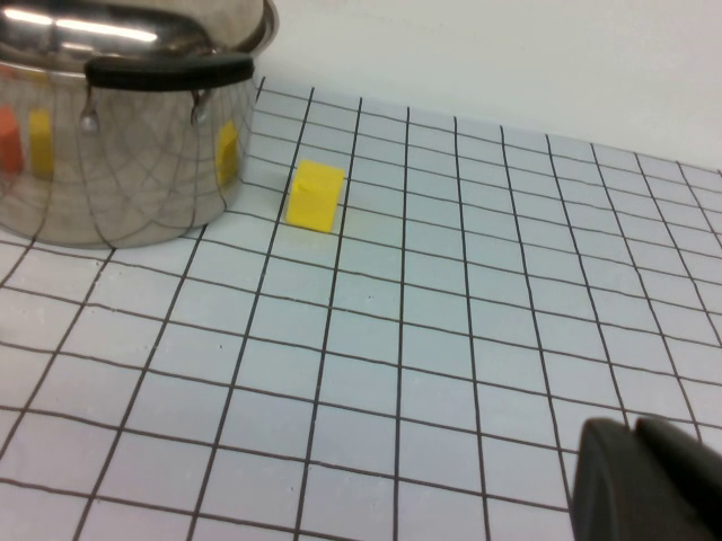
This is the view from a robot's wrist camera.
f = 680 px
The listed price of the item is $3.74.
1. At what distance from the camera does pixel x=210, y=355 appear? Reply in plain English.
Depth: 45.8 centimeters.
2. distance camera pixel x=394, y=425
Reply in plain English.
Estimated at 44.7 centimeters.
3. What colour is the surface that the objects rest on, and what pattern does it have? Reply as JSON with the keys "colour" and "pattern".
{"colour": "white", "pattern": "grid"}
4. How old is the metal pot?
Can't tell from the photo
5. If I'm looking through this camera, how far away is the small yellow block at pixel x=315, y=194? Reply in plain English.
Roughly 56.9 centimeters.
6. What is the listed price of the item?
$3.74
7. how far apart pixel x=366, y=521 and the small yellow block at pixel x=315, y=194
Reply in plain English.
Around 27.8 centimeters.
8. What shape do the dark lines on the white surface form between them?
Four-sided grid cells
